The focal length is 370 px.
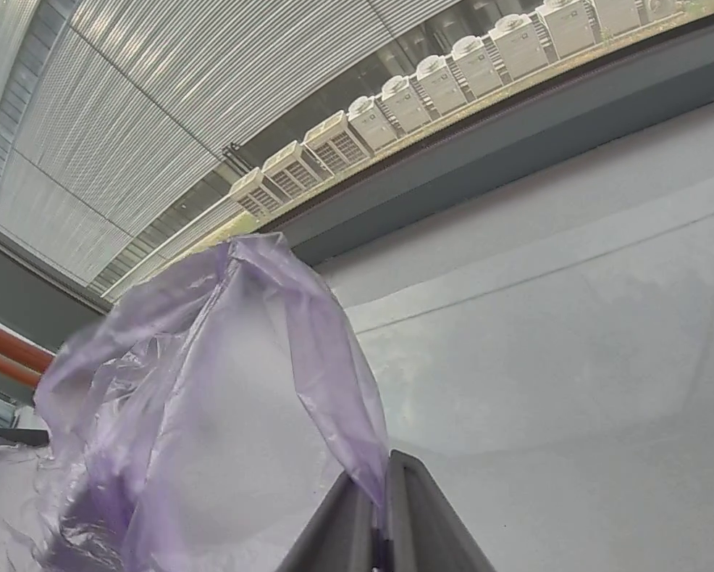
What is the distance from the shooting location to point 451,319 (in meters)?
0.36

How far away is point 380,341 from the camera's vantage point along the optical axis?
405mm

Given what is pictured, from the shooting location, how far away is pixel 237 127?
1.610ft

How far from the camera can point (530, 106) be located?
37.4 cm

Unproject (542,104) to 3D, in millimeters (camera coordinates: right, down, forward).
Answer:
(205, -203, 364)

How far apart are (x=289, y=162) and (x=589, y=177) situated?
385mm

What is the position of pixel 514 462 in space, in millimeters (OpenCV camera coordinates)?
(116, 133, 253)

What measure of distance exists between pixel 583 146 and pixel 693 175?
120 mm

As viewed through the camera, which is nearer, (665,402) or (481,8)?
(665,402)

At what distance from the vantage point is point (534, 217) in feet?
1.17

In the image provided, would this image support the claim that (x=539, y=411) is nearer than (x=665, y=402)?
No

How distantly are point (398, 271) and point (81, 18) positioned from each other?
0.53m

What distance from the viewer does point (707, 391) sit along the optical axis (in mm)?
186

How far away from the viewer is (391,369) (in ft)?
1.24

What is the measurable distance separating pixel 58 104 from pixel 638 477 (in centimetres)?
81.2

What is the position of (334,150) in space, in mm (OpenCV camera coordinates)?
(-33, -183, 495)

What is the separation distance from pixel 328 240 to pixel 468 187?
0.20 meters

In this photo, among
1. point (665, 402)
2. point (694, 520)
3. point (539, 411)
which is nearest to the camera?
point (694, 520)

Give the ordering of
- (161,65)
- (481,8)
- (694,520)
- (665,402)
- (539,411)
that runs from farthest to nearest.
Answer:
(161,65) → (481,8) → (539,411) → (665,402) → (694,520)

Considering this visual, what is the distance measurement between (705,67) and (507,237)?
0.921 feet

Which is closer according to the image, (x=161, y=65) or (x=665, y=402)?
(x=665, y=402)

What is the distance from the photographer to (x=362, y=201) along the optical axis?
0.48 metres

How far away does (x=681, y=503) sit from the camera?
166 millimetres
